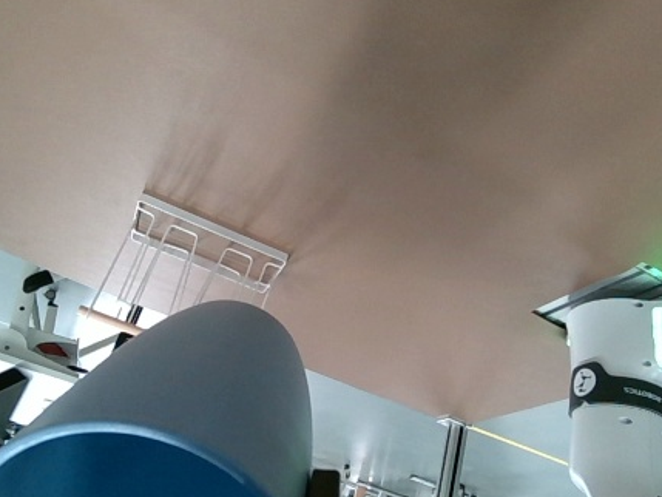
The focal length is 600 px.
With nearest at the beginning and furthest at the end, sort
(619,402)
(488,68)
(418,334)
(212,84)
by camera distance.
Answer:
1. (488,68)
2. (212,84)
3. (619,402)
4. (418,334)

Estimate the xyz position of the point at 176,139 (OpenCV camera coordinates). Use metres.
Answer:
(-0.187, -0.132, 0.742)

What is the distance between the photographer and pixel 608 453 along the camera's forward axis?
2.144ft

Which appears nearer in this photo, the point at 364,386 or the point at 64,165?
the point at 64,165

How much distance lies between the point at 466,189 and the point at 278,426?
57.0 centimetres

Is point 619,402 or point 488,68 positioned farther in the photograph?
point 619,402

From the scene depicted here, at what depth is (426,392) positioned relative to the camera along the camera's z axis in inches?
50.31

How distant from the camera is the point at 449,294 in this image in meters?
0.89

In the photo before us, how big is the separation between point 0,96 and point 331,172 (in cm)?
42.4

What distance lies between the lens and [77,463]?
168 millimetres

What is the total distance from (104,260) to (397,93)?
733 millimetres

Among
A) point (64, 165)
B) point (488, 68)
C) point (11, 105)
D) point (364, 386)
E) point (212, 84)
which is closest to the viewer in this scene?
point (488, 68)

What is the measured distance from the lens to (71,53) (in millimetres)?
661

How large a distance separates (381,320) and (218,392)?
0.90 m

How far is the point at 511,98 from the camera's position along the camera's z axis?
0.55 meters

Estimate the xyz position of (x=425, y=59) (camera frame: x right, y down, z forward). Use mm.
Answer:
(85, -169, 544)

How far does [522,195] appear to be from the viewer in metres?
0.66

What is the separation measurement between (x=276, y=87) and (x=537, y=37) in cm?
25.7

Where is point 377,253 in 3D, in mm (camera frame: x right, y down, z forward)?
(66, 8, 846)

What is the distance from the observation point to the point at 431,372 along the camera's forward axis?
1174 mm

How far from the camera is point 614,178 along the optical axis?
60.2 centimetres

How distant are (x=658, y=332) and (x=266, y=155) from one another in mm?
535

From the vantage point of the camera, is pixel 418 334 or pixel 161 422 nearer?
pixel 161 422
